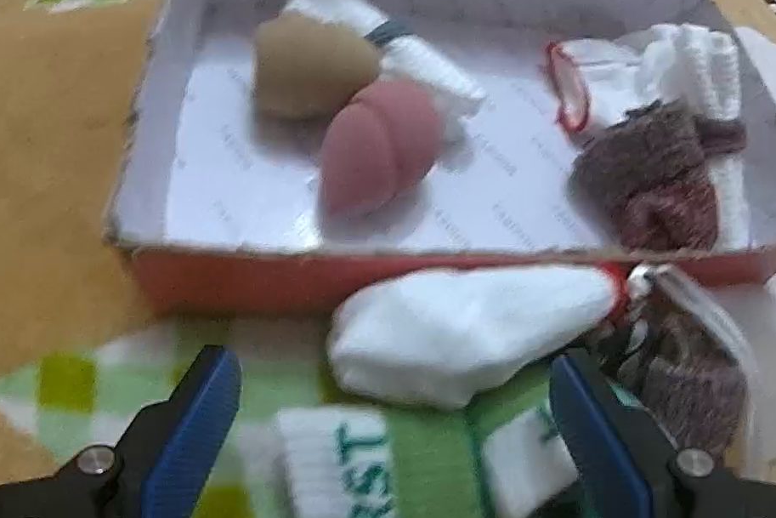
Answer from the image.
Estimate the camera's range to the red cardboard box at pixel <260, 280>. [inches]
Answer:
5.5 in
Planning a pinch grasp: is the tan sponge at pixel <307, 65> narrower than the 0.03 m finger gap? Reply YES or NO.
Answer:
NO
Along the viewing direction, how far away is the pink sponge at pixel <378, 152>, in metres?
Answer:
0.169 m
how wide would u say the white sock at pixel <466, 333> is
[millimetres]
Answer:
31 mm
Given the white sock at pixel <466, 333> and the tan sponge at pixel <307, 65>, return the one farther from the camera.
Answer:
the tan sponge
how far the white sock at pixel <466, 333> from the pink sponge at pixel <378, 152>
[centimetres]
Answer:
7.5 cm
